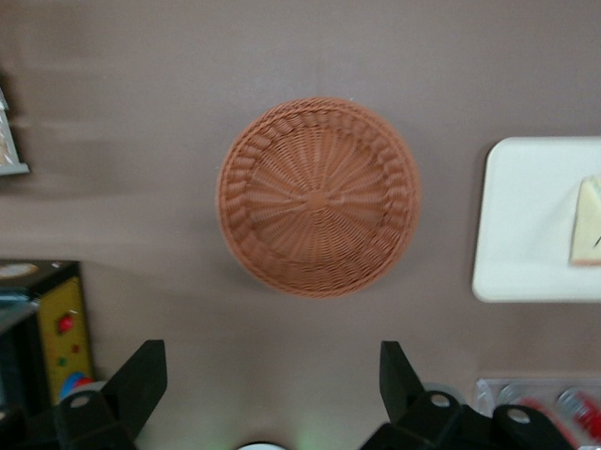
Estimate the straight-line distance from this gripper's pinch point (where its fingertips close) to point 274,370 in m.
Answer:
0.534

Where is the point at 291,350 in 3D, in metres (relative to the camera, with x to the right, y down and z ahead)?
(-0.020, 0.214, 0.646)

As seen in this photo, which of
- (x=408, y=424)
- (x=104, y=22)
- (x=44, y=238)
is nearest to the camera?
(x=408, y=424)

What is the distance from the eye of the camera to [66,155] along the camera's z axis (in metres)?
0.565

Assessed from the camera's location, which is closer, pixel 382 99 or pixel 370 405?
pixel 382 99

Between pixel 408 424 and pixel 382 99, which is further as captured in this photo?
pixel 382 99

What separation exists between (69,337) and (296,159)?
18.08 inches

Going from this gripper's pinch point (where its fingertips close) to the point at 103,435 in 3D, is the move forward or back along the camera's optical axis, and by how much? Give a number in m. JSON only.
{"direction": "back", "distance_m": 0.079}

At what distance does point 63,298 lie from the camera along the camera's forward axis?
1.844 ft

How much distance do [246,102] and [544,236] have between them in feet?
1.714

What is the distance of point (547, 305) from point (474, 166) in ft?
0.924

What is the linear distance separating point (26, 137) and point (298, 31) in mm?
444

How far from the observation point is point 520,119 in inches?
21.59

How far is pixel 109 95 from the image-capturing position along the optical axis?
1.780ft

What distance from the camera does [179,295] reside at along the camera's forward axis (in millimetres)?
622

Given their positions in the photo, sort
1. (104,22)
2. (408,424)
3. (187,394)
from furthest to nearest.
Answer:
1. (187,394)
2. (104,22)
3. (408,424)

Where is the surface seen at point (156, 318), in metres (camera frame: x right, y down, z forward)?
(-0.255, 0.154, 0.632)

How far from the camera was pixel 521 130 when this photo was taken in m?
0.552

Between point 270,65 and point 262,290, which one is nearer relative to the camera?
point 270,65

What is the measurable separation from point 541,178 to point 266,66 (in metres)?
0.459

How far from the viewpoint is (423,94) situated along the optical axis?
1.774ft

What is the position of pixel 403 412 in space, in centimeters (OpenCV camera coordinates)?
(3.2, 5.8, 11.5)

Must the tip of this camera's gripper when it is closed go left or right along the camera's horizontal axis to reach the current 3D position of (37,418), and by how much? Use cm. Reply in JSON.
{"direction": "left", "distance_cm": 6.5}

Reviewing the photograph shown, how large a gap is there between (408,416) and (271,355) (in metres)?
0.584

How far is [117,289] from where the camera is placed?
2.030 ft

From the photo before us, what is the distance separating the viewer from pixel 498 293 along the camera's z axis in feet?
2.022

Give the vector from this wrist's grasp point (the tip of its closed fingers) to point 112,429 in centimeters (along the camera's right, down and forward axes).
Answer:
(-3.3, -0.5, -7.7)
